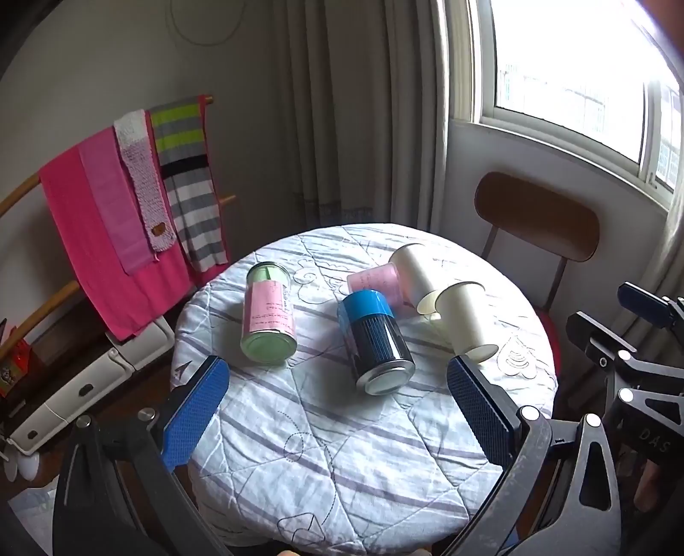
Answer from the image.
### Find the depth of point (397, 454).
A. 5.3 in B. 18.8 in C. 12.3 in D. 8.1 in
D. 8.1 in

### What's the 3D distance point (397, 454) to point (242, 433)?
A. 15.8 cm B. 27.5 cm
A. 15.8 cm

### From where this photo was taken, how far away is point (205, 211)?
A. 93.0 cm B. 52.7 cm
A. 93.0 cm

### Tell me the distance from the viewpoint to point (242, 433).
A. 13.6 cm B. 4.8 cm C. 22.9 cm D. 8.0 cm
C. 22.9 cm

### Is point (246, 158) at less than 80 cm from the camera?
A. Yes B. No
B. No

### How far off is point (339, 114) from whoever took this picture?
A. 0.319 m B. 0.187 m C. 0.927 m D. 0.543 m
C. 0.927 m

